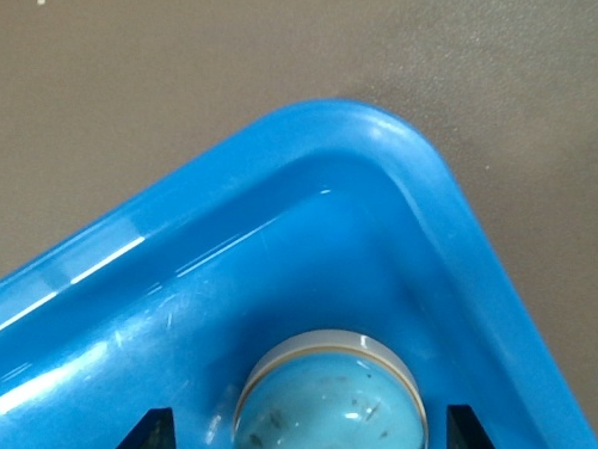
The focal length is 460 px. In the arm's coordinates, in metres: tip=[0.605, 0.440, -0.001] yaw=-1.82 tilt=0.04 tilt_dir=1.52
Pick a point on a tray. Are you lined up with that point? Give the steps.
Tray: at (350, 120)
Where the gripper would land: (310, 414)
Error right in the image ≈ 0.016 m
Error up in the image ≈ 0.097 m
Image right, in the arm's axes = (cos(yaw), sin(yaw)) = (cos(-1.82), sin(-1.82)) = (-0.247, -0.969)
Image up, in the arm's axes = (-sin(yaw), cos(yaw)) = (0.969, -0.247)
Move = error right × image right + error up × image up = 0.016 × (-0.247, -0.969) + 0.097 × (0.969, -0.247) = (0.090, -0.039) m
New position = tip + move = (0.605, 0.440) + (0.090, -0.039) = (0.695, 0.401) m
Distance to move = √(0.090² + (-0.039)²) = 0.098 m
Lined up (within 0.02 m)? 0.098 ≥ 0.02, so no
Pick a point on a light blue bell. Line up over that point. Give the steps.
Light blue bell: at (336, 388)
Where the gripper would land: (310, 414)
Error right in the image ≈ 0.011 m
Error up in the image ≈ 0.025 m
Image right, in the arm's axes = (cos(yaw), sin(yaw)) = (cos(-1.82), sin(-1.82)) = (-0.247, -0.969)
Image up, in the arm's axes = (-sin(yaw), cos(yaw)) = (0.969, -0.247)
Move = error right × image right + error up × image up = 0.011 × (-0.247, -0.969) + 0.025 × (0.969, -0.247) = (0.022, -0.017) m
New position = tip + move = (0.605, 0.440) + (0.022, -0.017) = (0.627, 0.423) m
Distance to move = √(0.022² + (-0.017)²) = 0.028 m
Lined up before the move (within 0.02 m)? 0.028 ≥ 0.02, so no
